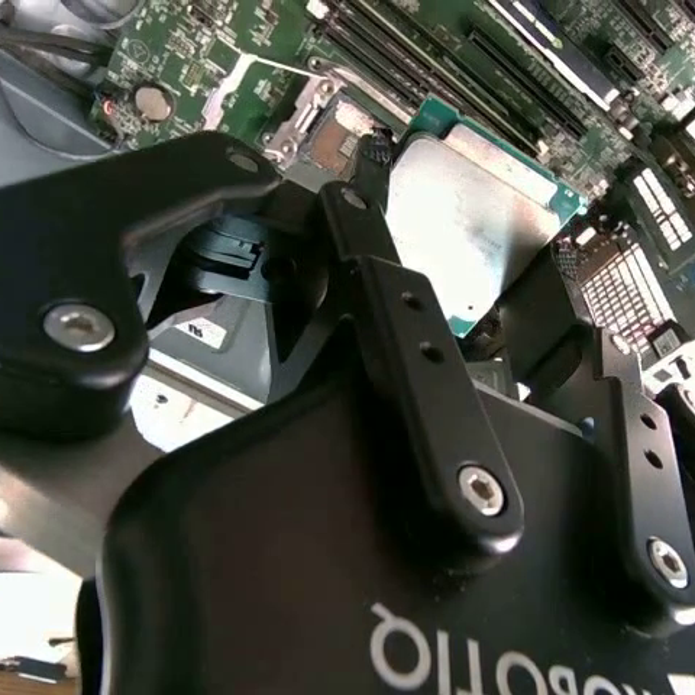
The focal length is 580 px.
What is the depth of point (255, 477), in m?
0.07
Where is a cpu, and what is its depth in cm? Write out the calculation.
Location: (464, 217)
Opposite edges: (398, 157), (521, 268)
Apparent size = sqrt((521 - 398)^2 + (268 - 157)^2) = 166 px
True size ≈ 4.4 cm
Depth = focal length * true size / apparent size = 580 * 4.4 / 166 = 15.4 cm
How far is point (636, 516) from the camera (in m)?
0.08
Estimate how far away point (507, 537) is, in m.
0.07
